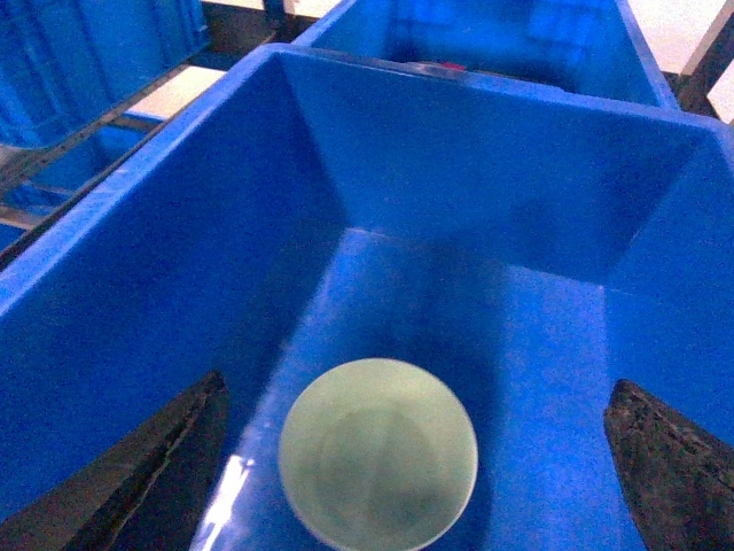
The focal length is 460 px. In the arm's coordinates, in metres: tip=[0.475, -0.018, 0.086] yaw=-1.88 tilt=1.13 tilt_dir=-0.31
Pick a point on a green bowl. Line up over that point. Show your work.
Green bowl: pixel (377, 468)
Going straight down, the gripper lands at: (394, 525)
Error right in the image ≈ -0.011 m
Error up in the image ≈ 0.037 m
Image right, in the arm's axes = (cos(yaw), sin(yaw)) = (cos(-1.88), sin(-1.88)) = (-0.304, -0.953)
Image up, in the arm's axes = (-sin(yaw), cos(yaw)) = (0.953, -0.304)
Move = error right × image right + error up × image up = -0.011 × (-0.304, -0.953) + 0.037 × (0.953, -0.304) = (0.039, -0.001) m
Goal = tip + move = (0.475, -0.018) + (0.039, -0.001) = (0.514, -0.019) m
Length of the move = √(0.039² + (-0.001)²) = 0.039 m
Lined up before moving (within 0.02 m)? 0.039 ≥ 0.02, so no
